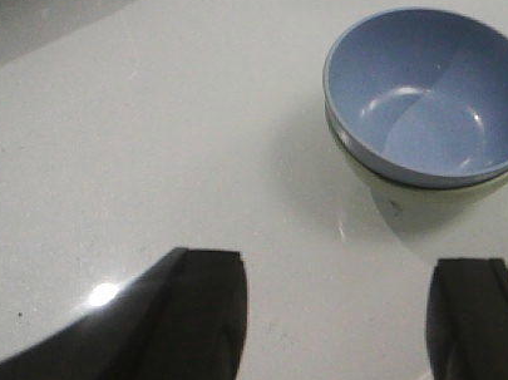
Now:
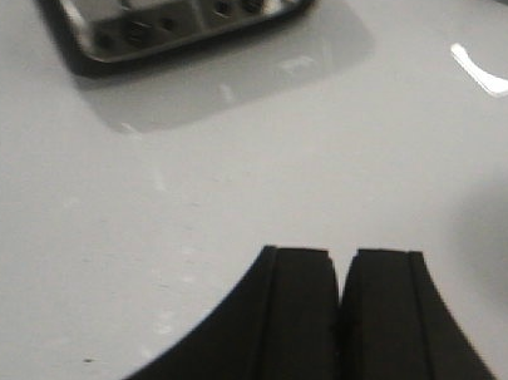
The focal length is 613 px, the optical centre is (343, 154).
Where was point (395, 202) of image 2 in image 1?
[212, 138]
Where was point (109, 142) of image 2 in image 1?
out of view
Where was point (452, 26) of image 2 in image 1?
out of view
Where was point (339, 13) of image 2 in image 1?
out of view
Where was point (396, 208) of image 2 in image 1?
[214, 145]
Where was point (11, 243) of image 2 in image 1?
out of view
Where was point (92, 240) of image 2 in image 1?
out of view
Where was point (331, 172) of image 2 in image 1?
[142, 115]
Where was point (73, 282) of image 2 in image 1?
out of view
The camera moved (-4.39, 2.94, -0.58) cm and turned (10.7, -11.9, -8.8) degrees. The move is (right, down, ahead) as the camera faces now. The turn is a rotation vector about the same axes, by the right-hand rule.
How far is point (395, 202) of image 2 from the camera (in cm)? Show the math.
Match in image 1: (212, 138)
Lens distortion: small
Corrected for the turn = (212, 138) rotated by (-10.7, 11.9, 8.8) degrees = (336, 242)
Shift in x = 336 - 395 = -59 px
Pixels from centre = 336 - 343 = -7 px
Depth = (focal length * move right - pixels from centre * move ahead) / shift = (613 * (-4.39) - (-7) * (-0.58)) / (-59) = (-2691.07 - 4.06) / (-59) = -2695.13 / (-59) = 45.7 cm
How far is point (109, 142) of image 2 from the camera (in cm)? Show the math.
Match in image 1: out of view, so can't triangulate
Depth: about 55.6 cm
